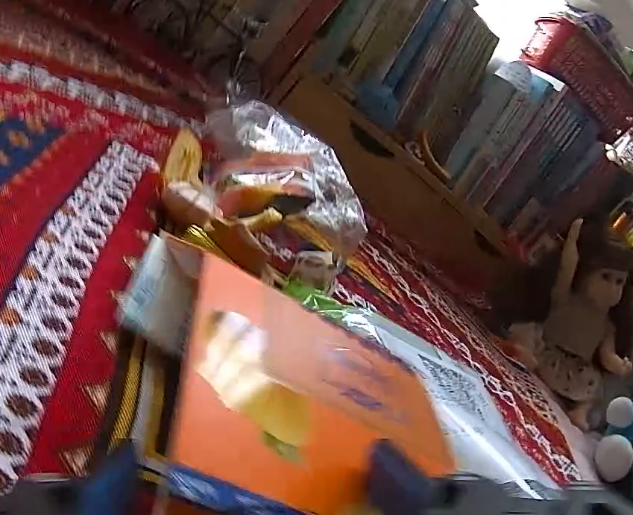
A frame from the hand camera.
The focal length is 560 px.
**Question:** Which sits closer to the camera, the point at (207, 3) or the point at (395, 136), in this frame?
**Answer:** the point at (207, 3)

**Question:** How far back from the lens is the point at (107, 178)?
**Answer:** 28.9 centimeters

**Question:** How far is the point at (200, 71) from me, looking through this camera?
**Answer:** 59.1 centimeters

